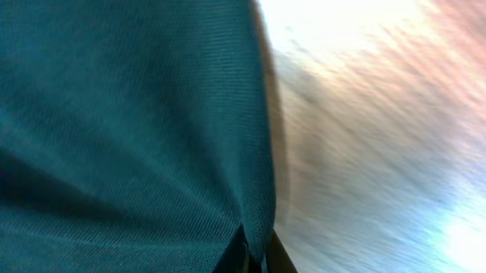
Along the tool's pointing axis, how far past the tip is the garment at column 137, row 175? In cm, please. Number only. 1.5
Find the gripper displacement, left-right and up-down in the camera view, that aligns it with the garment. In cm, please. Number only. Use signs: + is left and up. (4.6, 1.7)
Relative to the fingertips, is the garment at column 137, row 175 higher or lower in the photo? higher
